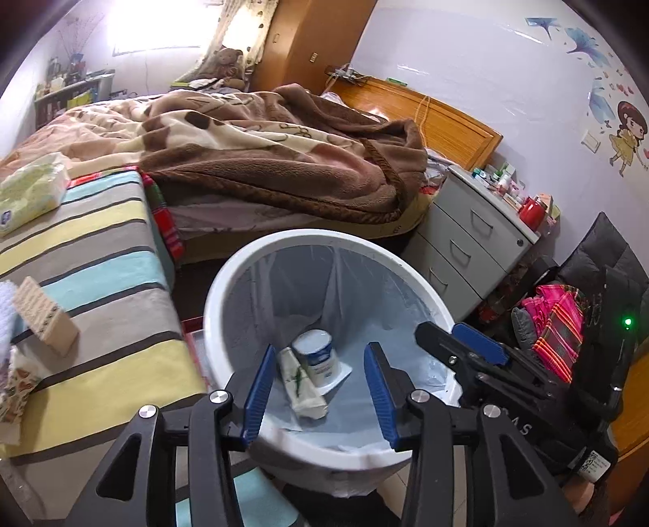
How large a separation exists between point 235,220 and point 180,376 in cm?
38.4

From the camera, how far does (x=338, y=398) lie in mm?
293

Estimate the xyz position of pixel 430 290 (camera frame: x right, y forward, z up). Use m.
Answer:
(0.123, 0.264, -0.007)

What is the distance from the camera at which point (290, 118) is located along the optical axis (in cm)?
82.4

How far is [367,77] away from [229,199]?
1614 millimetres

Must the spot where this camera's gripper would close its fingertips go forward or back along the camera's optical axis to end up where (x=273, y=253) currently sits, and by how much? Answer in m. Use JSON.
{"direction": "forward", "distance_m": 0.118}

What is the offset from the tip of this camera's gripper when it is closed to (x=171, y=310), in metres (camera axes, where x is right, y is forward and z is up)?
(-0.119, 0.040, 0.014)

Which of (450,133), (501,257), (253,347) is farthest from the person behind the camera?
(450,133)

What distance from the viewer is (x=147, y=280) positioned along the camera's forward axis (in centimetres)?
17.1

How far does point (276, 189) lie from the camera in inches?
18.67

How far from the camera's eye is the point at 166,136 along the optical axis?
1.402ft

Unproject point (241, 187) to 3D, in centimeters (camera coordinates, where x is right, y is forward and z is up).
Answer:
(-15.1, 42.7, 18.2)

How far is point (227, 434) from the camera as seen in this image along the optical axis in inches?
2.48

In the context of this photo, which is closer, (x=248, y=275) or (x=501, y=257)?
(x=248, y=275)

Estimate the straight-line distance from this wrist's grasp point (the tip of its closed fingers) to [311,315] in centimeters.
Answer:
22.2

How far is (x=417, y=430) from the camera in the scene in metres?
0.065

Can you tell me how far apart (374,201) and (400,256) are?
439 millimetres

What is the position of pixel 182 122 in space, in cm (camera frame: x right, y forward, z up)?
(-35.9, 46.8, 41.8)

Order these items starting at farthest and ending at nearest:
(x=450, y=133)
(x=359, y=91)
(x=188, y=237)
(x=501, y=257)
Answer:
(x=359, y=91) > (x=450, y=133) > (x=501, y=257) > (x=188, y=237)

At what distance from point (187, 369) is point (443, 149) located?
52.84 inches

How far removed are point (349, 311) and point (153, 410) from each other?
28.5cm

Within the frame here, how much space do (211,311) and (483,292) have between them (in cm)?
85.6

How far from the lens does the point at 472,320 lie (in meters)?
0.942

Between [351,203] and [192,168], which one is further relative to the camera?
[351,203]

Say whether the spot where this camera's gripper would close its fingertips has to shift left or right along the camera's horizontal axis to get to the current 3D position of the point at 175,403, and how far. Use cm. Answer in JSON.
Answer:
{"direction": "left", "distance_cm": 9.1}

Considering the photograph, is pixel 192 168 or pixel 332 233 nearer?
pixel 332 233

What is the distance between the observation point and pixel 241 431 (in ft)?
0.213
